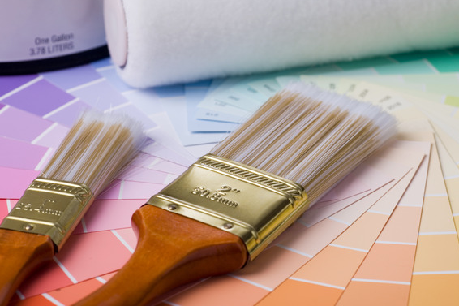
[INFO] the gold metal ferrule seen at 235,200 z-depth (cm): 38.8
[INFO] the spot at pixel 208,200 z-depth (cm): 38.7
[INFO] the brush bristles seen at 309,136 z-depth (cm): 42.8
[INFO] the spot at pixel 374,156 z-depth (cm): 45.4
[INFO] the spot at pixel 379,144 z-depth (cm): 44.9
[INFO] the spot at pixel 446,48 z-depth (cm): 56.6
